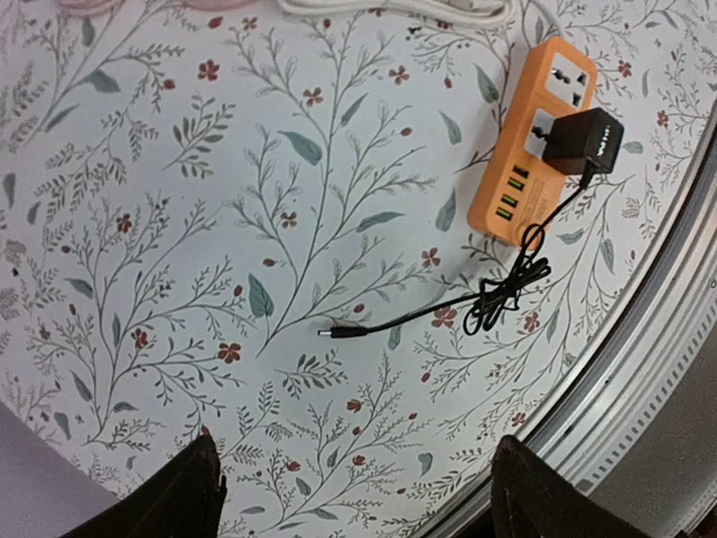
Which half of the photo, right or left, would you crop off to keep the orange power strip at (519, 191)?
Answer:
left
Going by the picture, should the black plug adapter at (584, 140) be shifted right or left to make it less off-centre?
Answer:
left
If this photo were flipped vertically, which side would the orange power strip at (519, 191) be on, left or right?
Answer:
right
